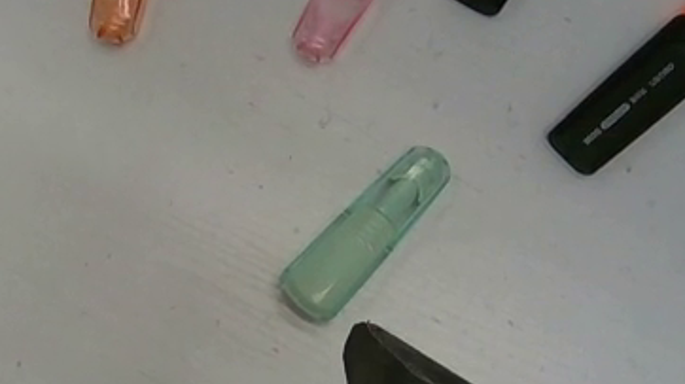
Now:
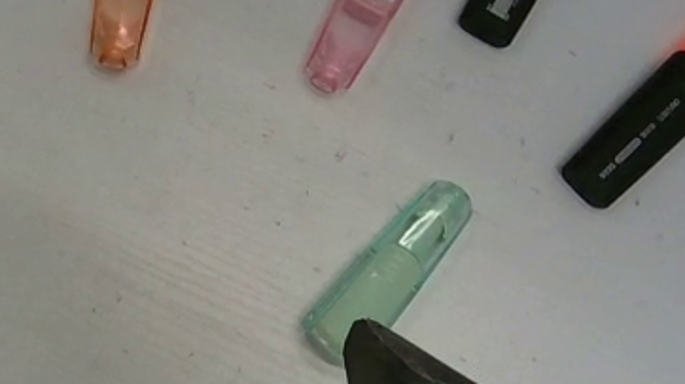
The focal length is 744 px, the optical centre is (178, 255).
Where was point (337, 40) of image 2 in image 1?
[323, 12]
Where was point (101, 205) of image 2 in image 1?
[96, 168]
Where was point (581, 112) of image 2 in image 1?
[573, 79]
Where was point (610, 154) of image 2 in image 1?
[596, 119]
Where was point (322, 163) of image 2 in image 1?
[306, 130]
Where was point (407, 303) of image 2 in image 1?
[380, 263]
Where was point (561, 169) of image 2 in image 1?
[547, 135]
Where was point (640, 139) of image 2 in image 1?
[629, 104]
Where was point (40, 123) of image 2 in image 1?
[44, 94]
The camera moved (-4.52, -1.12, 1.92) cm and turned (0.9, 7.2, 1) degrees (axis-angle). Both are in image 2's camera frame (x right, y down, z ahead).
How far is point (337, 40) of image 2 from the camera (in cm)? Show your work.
Same point in image 1: (323, 12)
Lens distortion: small
Corrected for the turn = (323, 12) rotated by (-0.9, -7.2, -1) degrees = (223, 27)
Parallax in x = 223 - 337 = -114 px
Pixels from centre = 223 - 178 = 45 px
Depth = (focal length * move right - pixels from centre * move ahead) / parallax = (744 * (-4.52) - 45 * 1.92) / (-114) = (-3362.88 - 86.4) / (-114) = -3449.28 / (-114) = 30.3 cm
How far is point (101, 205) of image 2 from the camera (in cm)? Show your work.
Same point in image 1: (96, 168)
Lens distortion: small
Corrected for the turn = (96, 168) rotated by (-0.9, -7.2, -1) degrees = (-2, 180)
Parallax in x = -2 - 101 = -103 px
Pixels from centre = -2 - 178 = -180 px
Depth = (focal length * move right - pixels from centre * move ahead) / parallax = (744 * (-4.52) - (-180) * 1.92) / (-103) = (-3362.88 - (-345.6)) / (-103) = -3017.28 / (-103) = 29.3 cm
